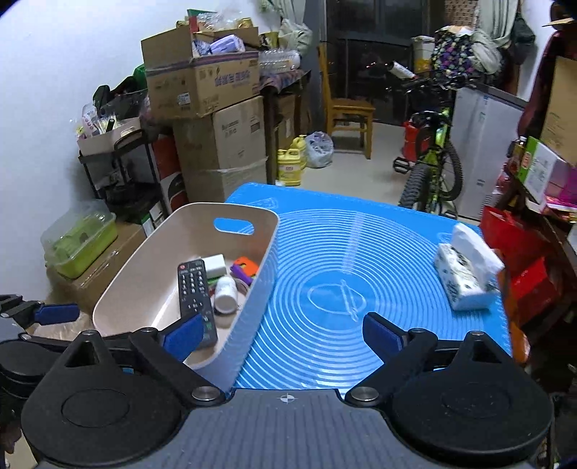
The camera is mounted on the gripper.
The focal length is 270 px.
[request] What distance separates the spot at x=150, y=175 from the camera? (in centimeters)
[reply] Depth: 112.8 centimeters.
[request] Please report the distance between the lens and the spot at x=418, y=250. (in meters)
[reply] That's 0.540 meters.
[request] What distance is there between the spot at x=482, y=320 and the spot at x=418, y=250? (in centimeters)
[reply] Looks like 21.2 centimeters.
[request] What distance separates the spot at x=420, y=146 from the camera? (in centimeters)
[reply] The depth is 155.7 centimeters.
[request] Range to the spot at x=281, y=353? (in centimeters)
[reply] 38.1 centimeters from the camera.
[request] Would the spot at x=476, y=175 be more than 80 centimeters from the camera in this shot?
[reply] Yes
